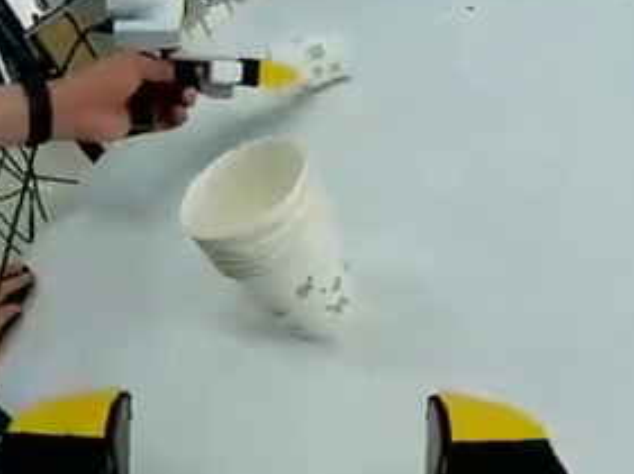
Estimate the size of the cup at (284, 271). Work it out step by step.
True size ≈ 12.5 cm
Endpoints: (225, 153), (316, 336)
Size in pixels = √((316 − 225)² + (336 − 153)²) = 204 px
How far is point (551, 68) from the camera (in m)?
0.379
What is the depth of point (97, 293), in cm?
42.5
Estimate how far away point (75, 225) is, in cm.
55.1
